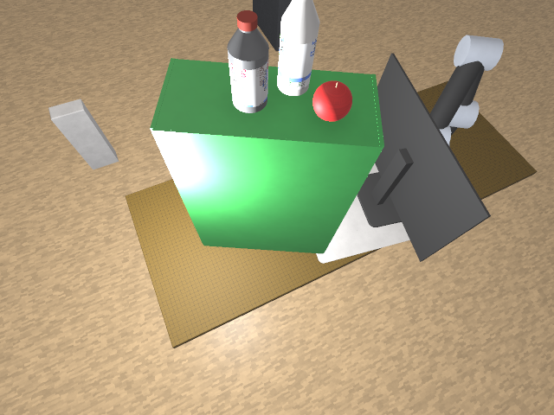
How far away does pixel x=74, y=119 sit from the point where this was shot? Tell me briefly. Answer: Pixel x=74, y=119 has a depth from the camera of 159.5 centimetres.
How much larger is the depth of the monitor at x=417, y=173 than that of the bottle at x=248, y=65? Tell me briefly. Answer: Relative to the bottle at x=248, y=65, the monitor at x=417, y=173 is further back by 45.1 centimetres.
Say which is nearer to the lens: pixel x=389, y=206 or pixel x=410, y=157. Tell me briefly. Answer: Weighing pixel x=389, y=206 against pixel x=410, y=157 for camera distance, the nearer is pixel x=410, y=157.
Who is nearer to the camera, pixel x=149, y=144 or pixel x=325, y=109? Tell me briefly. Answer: Between pixel x=149, y=144 and pixel x=325, y=109, the lens is nearest to pixel x=325, y=109.
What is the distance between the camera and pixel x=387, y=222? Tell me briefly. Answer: Relative to the camera, pixel x=387, y=222 sits at a depth of 116.5 centimetres.
